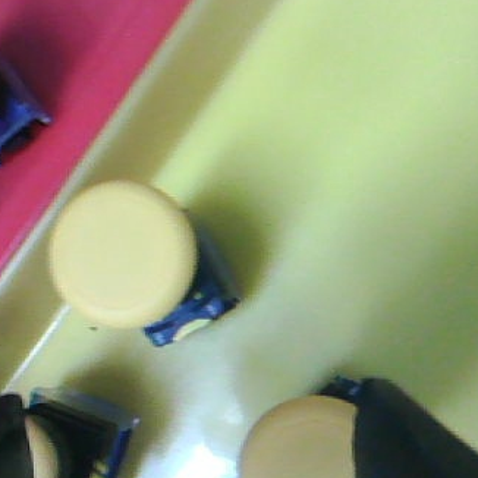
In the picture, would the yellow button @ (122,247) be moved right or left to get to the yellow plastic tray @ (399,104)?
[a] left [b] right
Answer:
b
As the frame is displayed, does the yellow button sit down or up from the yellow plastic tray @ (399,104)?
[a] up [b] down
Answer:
b
